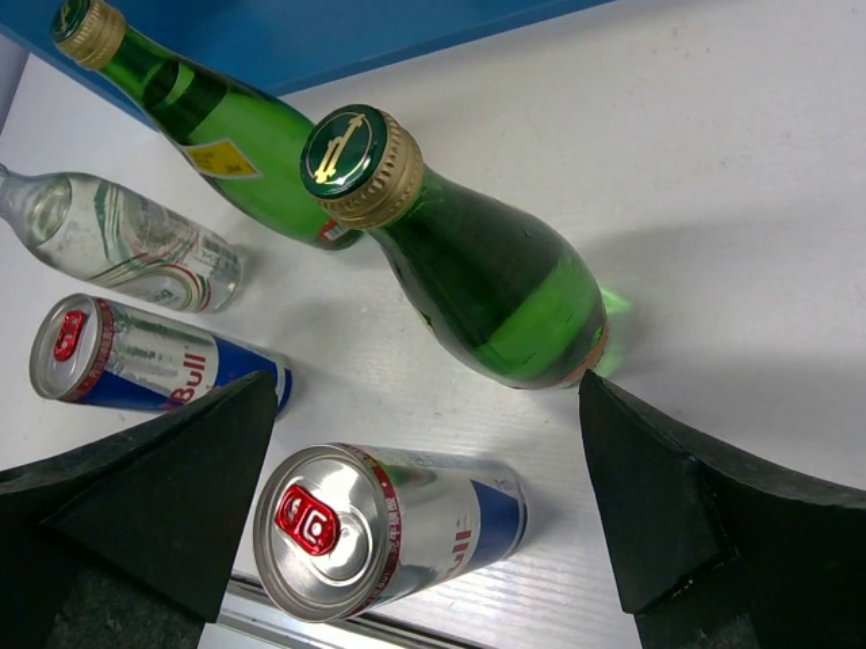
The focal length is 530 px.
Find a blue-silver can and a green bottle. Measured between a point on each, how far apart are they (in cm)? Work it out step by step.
Blue-silver can: at (103, 352), depth ≈ 24.4 cm
Green bottle: at (504, 291), depth ≈ 17.0 cm
Offset in the image plane ≈ 17.8 cm
Depth offset = 24.4 − 17.0 = 7.4 cm
Straight-line distance = √(offset in the image plane² + depth offset²) = √(17.8² + 7.4²) = 19.3 cm
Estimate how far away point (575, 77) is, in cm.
31.9
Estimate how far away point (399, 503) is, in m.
0.161
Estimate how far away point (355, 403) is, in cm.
32.8
